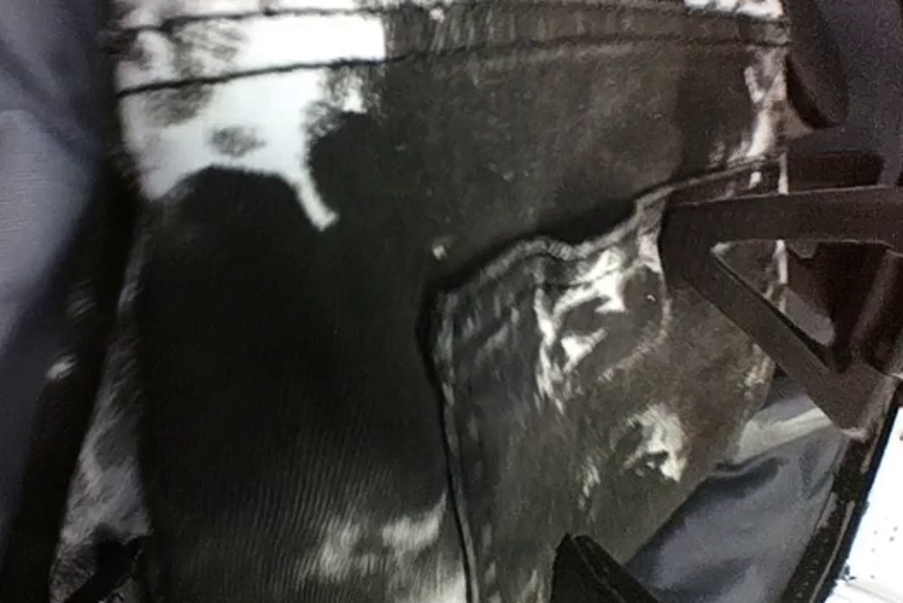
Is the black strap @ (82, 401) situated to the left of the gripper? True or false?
True
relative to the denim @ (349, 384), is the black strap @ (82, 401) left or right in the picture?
Left
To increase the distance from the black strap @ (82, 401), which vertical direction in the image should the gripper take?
Down
